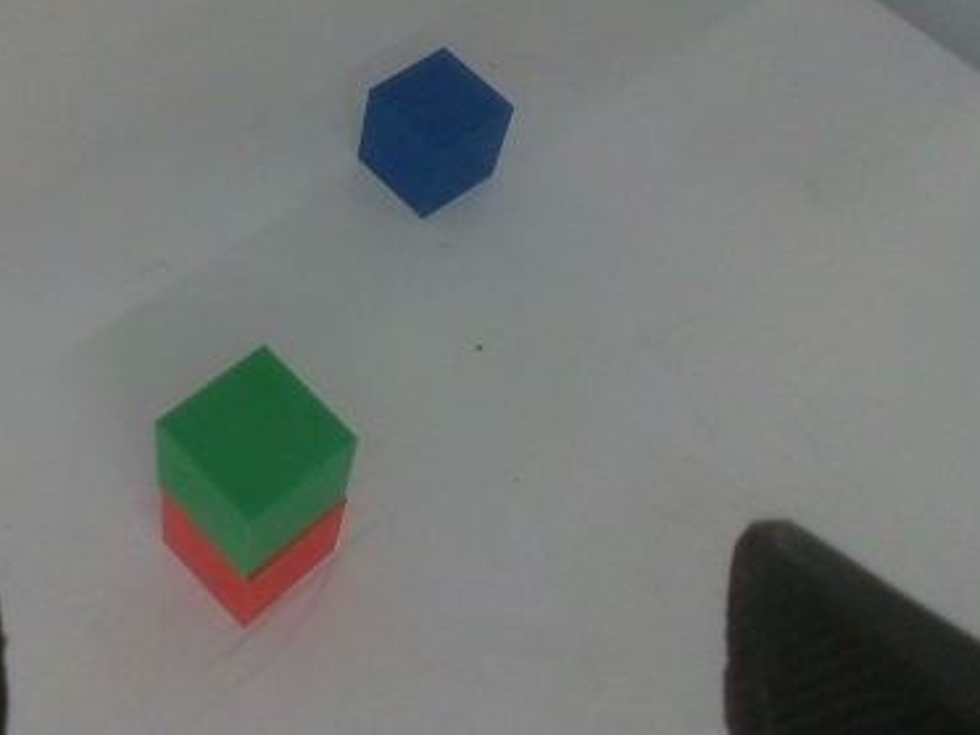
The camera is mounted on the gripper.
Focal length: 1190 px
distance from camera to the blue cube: 23 inches
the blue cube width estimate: 3 inches
